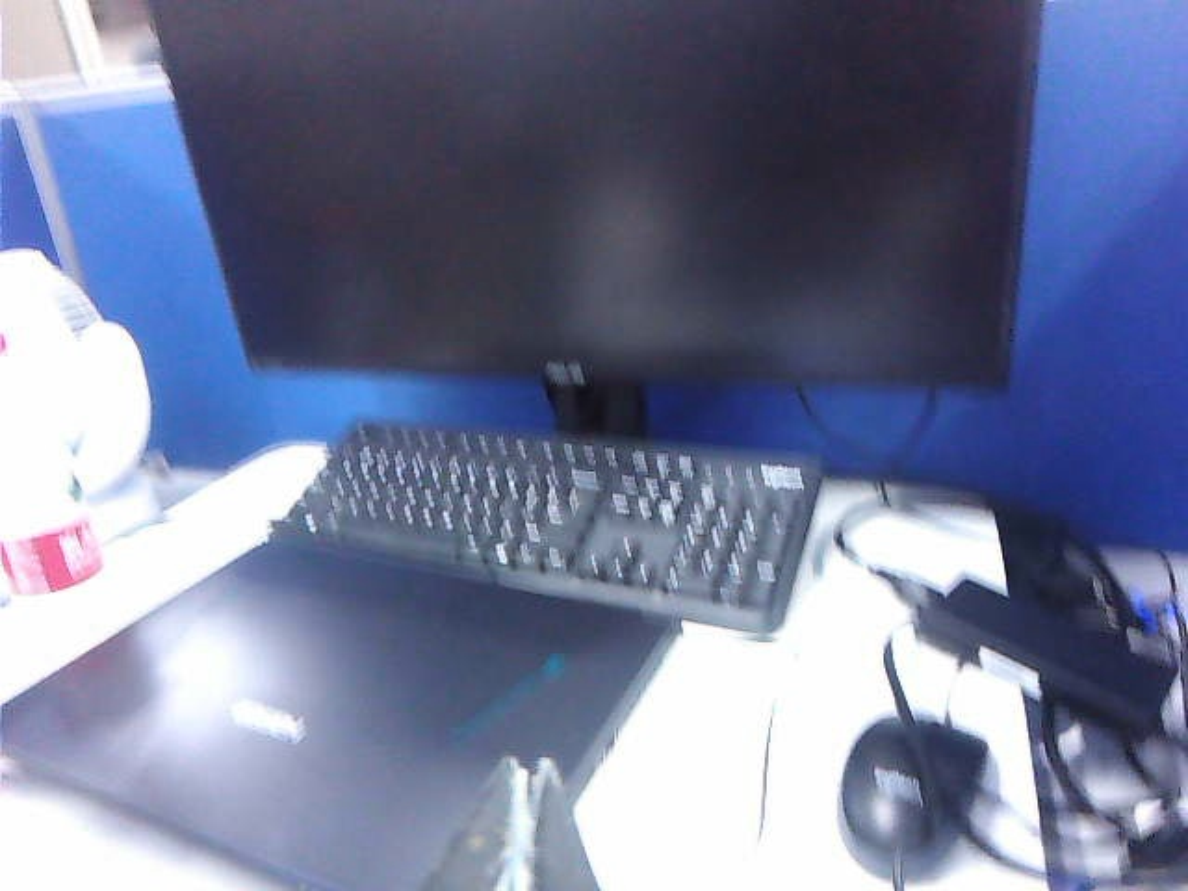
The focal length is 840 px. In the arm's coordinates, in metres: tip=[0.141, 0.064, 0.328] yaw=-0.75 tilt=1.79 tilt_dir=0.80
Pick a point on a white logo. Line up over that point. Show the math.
White logo: pixel (253, 715)
Spot straight below the gripper: below the image
Error right in the image: about -0.215 m
Error up in the image: about 0.318 m
Image right, in the arm's axes = (cos(yaw), sin(yaw)) = (cos(-0.75), sin(-0.75)) = (0.732, -0.682)
Image up, in the arm's axes = (-sin(yaw), cos(yaw)) = (0.682, 0.732)
Move = error right * image right + error up * image up = -0.215 * (0.732, -0.682) + 0.318 * (0.682, 0.732) = (0.059, 0.379) m
Goal = tip + move = (0.141, 0.064) + (0.059, 0.379) = (0.200, 0.443) m
Length of the move = sqrt(0.059^2 + 0.379^2) = 0.384 m
Lined up to begin with (within 0.02 m)? 0.384 >= 0.02, so no
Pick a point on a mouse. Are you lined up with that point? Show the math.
Mouse: pixel (893, 825)
Spot straight below the gripper: below the image
Error right in the image: about 0.110 m
Error up in the image: about 0.219 m
Image right, in the arm's axes = (cos(yaw), sin(yaw)) = (cos(-0.75), sin(-0.75)) = (0.732, -0.682)
Image up, in the arm's axes = (-sin(yaw), cos(yaw)) = (0.682, 0.732)
Move = error right * image right + error up * image up = 0.110 * (0.732, -0.682) + 0.219 * (0.682, 0.732) = (0.230, 0.085) m
Goal = tip + move = (0.141, 0.064) + (0.230, 0.085) = (0.371, 0.149) m
Length of the move = sqrt(0.230^2 + 0.085^2) = 0.245 m
Lined up (within 0.02 m)? 0.245 >= 0.02, so no
